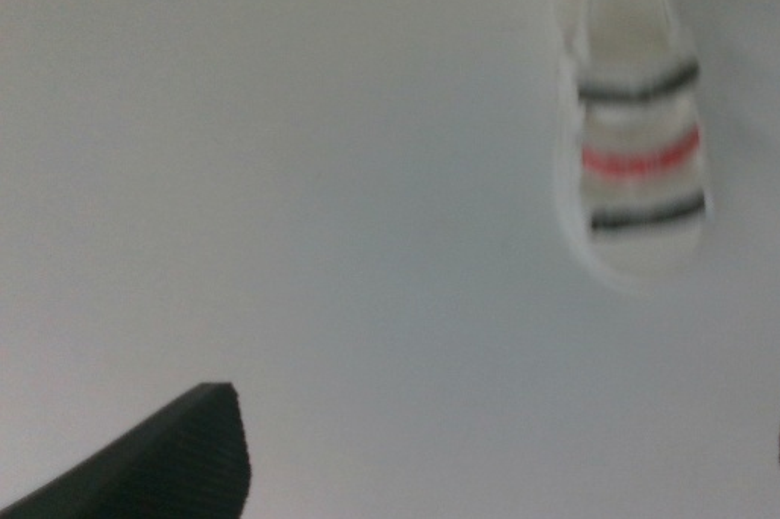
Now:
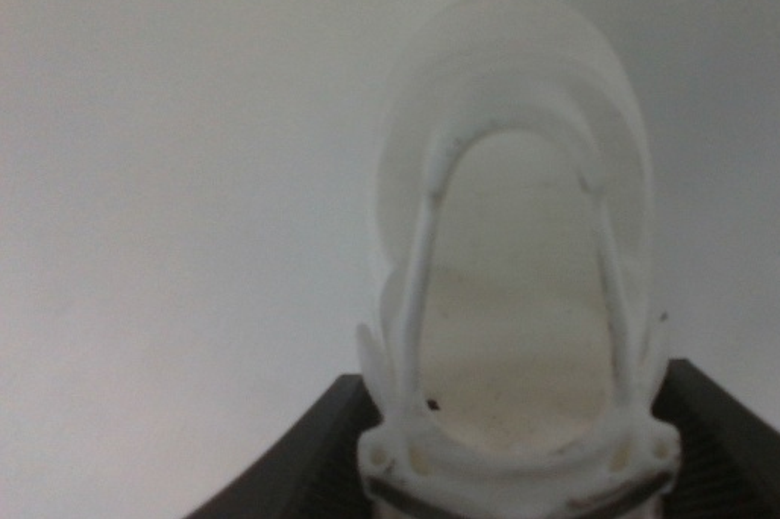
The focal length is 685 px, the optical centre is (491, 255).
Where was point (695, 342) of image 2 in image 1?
[711, 198]
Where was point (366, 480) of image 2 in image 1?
on the gripper
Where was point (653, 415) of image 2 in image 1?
on the gripper
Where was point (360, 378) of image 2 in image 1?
on the gripper
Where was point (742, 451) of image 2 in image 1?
on the gripper
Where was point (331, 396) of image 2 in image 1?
on the gripper
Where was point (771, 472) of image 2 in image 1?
on the gripper
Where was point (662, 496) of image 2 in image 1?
on the gripper
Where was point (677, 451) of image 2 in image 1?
on the gripper
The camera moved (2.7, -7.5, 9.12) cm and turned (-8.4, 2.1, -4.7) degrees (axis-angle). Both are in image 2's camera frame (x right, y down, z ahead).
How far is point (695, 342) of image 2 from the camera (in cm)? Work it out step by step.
Match in image 1: (711, 198)
Lens distortion: small
Corrected for the turn = (711, 198) rotated by (8.4, -2.1, 4.7) degrees = (696, 114)
Disparity in y = 114 − 342 = -228 px
Pixels from centre = 114 − 255 = -141 px
Depth = (focal length × move down − pixels from centre × move ahead) ÷ disparity = (685 × (-7.5) − (-141) × 9.12) ÷ (-228) = (-5137.5 − (-1285.92)) ÷ (-228) = -3851.58 ÷ (-228) = 16.9 cm
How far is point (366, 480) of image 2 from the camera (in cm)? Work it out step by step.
Match in image 1: it moves with the camera, so can't triangulate
Depth by eye ≈ 10.4 cm
